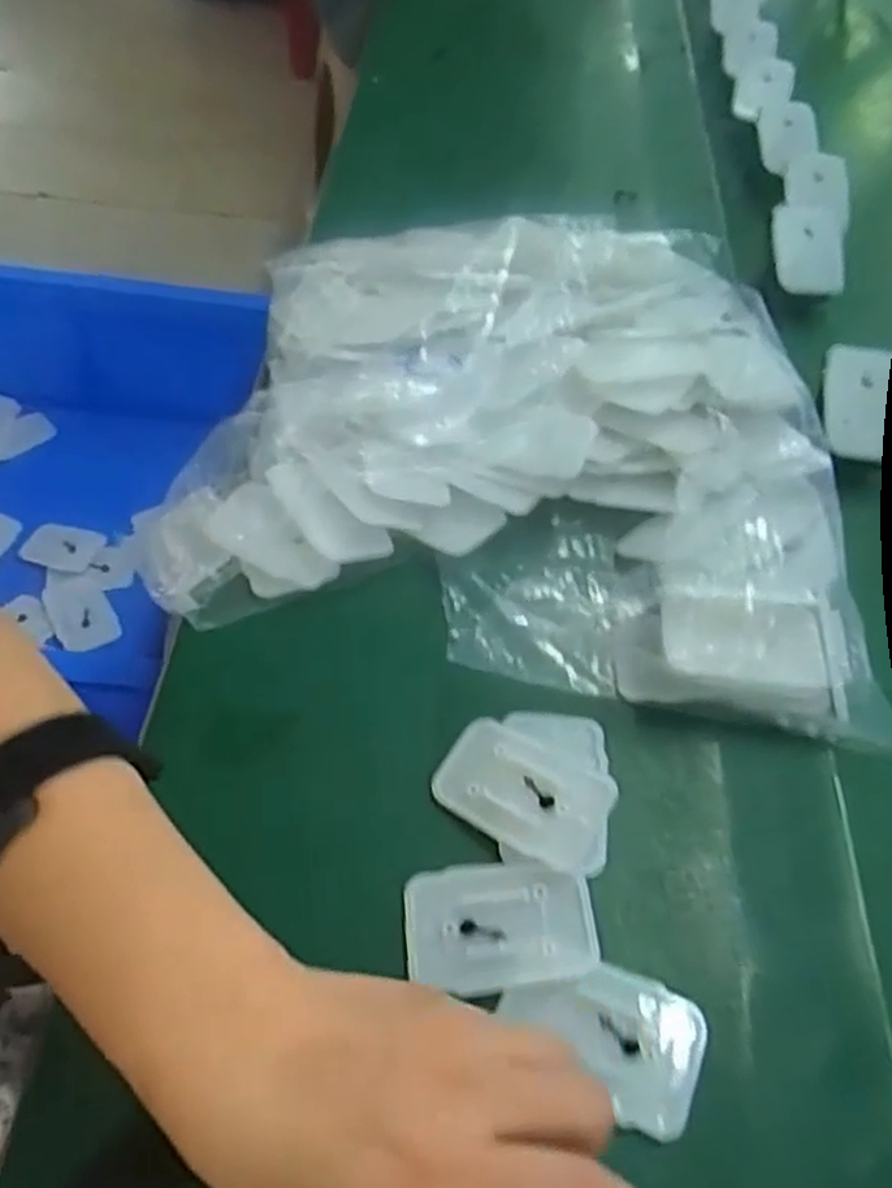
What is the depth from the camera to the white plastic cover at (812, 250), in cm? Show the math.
Edge pixels: (809, 206), (809, 296)
True span across the view ≈ 5.9 cm
Apparent span = 296 - 206 = 90 px
Focal length ≈ 870 px
Depth = focal length × true span / apparent span = 870 × 5.9 / 90 = 57.0 cm
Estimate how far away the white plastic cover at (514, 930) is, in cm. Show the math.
Edge pixels: (404, 930), (596, 930)
True span across the view ≈ 7.2 cm
Apparent span = 596 - 404 = 192 px
Depth = focal length × true span / apparent span = 870 × 7.2 / 192 = 32.6 cm
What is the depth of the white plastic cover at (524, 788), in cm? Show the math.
Edge pixels: (432, 777), (604, 865)
True span across the view ≈ 7.8 cm
Apparent span = √((604 - 432)² + (865 - 777)²) = 193 px
Depth = focal length × true span / apparent span = 870 × 7.8 / 193 = 35.2 cm
